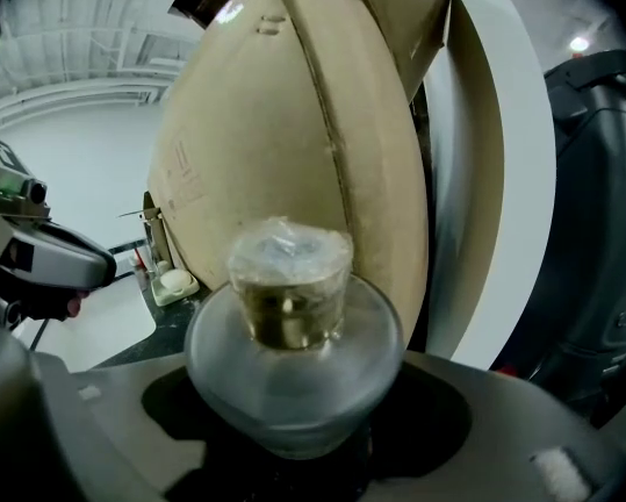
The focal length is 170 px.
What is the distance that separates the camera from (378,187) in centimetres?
8.2

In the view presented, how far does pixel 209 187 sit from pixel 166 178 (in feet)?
0.465

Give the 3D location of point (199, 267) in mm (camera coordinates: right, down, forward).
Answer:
(-204, 30, 278)

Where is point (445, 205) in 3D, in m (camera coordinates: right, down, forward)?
(0.616, -0.214, 0.706)

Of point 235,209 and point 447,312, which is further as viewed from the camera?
point 447,312

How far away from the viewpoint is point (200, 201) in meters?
0.154

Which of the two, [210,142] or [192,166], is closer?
[210,142]

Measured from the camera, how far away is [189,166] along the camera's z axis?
0.445 ft

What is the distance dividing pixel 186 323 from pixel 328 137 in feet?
0.913

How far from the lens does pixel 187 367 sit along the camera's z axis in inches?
2.16

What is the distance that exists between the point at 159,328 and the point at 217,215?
0.682ft

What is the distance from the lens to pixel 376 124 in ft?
0.233

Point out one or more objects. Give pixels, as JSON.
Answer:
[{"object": "film-wrapped cap", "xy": [289, 273]}]

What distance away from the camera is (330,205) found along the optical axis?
0.085 meters

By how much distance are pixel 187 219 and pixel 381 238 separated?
0.233 m

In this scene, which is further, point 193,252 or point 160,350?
point 193,252

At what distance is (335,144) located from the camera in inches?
2.77

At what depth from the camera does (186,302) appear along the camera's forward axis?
0.253 meters
